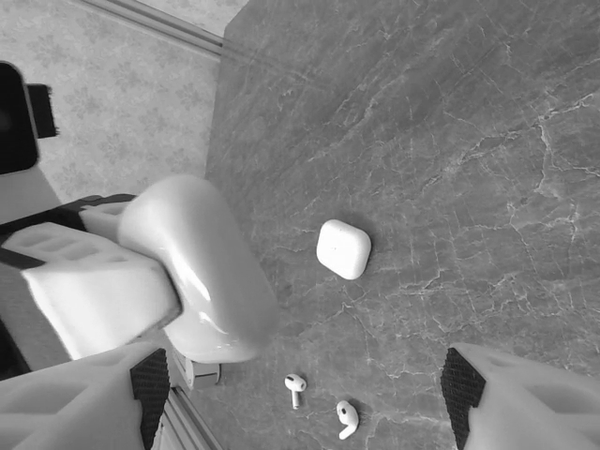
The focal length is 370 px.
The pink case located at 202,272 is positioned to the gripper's left.
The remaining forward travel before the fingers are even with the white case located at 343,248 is 20.4cm.
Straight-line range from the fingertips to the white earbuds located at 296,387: 29.9cm.
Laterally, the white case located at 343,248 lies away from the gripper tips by 3.4cm right.
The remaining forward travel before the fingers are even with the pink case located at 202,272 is 1.4cm.
